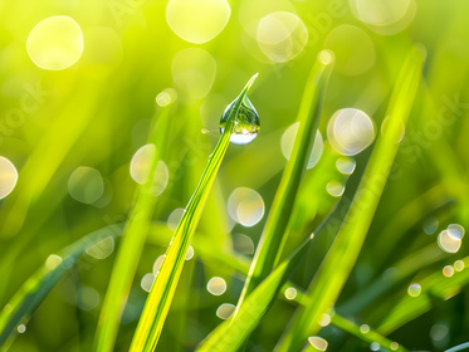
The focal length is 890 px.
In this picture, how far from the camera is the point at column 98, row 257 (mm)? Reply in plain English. Somewhere near 129 mm.
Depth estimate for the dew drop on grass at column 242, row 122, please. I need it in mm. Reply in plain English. 104 mm or so.
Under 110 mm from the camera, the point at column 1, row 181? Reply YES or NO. NO.
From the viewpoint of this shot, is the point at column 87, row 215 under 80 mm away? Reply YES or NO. NO.
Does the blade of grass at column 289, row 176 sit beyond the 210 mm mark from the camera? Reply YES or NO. NO.
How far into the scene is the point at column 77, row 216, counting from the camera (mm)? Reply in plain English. The point at column 77, row 216 sits about 142 mm away.
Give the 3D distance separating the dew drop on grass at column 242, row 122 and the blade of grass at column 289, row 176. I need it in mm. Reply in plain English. Looks like 14 mm.
